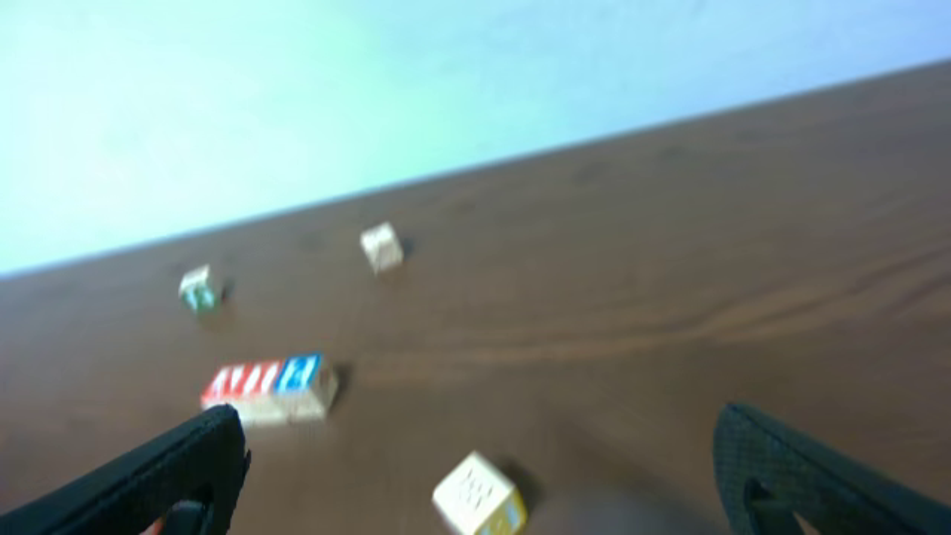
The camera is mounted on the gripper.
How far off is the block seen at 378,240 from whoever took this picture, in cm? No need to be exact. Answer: 46
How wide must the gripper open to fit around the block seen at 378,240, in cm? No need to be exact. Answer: 3
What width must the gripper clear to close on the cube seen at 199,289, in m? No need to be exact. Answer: 0.04
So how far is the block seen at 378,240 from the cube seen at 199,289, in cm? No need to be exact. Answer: 20
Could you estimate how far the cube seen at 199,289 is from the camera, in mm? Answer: 498
